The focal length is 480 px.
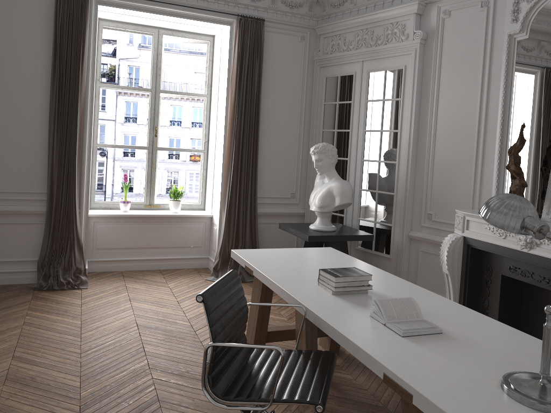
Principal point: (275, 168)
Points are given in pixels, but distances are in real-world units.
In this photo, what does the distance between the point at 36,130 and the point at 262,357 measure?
149 inches

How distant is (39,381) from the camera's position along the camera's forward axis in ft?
9.94

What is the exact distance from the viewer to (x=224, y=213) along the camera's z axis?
567 cm

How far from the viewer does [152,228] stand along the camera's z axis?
19.1 ft

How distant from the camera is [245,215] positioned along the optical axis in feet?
18.8

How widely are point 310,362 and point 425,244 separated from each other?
9.24 ft

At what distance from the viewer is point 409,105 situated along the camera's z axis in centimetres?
487

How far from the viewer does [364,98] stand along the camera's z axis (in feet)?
17.6

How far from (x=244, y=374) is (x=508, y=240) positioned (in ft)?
7.73

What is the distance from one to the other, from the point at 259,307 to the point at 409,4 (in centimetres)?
336

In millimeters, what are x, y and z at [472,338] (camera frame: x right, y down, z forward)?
(906, 786, 2191)

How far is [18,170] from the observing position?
493cm

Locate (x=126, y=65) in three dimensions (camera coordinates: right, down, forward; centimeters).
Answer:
(-270, -185, 863)

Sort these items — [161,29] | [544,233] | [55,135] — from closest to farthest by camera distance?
[544,233] → [55,135] → [161,29]

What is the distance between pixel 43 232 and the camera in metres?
5.05

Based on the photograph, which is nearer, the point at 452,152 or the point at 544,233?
the point at 544,233

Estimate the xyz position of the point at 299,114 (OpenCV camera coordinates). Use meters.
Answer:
(0.31, -0.69, 6.07)

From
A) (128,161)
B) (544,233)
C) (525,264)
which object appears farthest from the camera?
(128,161)

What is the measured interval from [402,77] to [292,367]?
3539 millimetres

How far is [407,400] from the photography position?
5.64 ft

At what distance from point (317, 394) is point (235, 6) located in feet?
15.5

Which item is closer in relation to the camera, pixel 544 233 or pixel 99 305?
pixel 544 233

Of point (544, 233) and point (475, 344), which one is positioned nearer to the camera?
point (544, 233)
